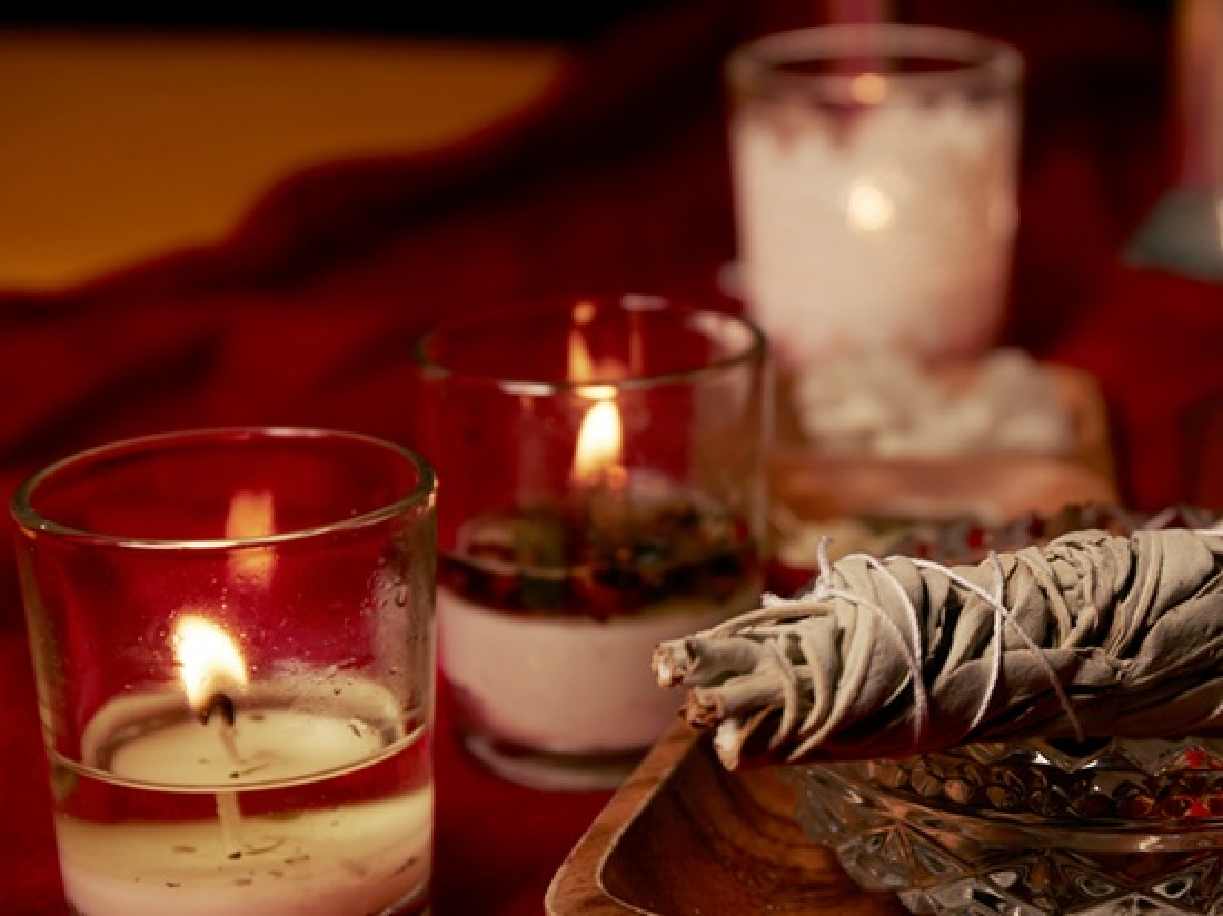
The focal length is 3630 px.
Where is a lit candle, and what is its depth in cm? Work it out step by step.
Location: (577, 648)
Endpoints: (537, 750), (612, 394)
Size in the image = √((612 - 537)² + (750 - 394)²) = 364 px
Physical size ≈ 5.7 cm
Distance from the camera = focal length · physical size / size in the image = 3630 · 5.7 / 364 = 56.8 cm
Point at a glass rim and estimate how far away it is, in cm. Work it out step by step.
Location: (221, 434)
Endpoints: (16, 496), (434, 474)
Size in the image = √((434 - 16)² + (496 - 474)²) = 419 px
Physical size ≈ 5.9 cm
Distance from the camera = focal length · physical size / size in the image = 3630 · 5.9 / 419 = 51.1 cm
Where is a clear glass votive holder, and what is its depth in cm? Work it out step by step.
Location: (585, 519)
Endpoints: (541, 785), (625, 296)
Size in the image = √((625 - 541)² + (785 - 296)²) = 496 px
Physical size ≈ 7.9 cm
Distance from the camera = focal length · physical size / size in the image = 3630 · 7.9 / 496 = 57.8 cm
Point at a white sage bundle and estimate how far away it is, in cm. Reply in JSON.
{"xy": [1075, 641], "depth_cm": 48.0}
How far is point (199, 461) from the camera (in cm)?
53.9
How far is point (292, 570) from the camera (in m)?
0.501
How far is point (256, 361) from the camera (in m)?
0.800
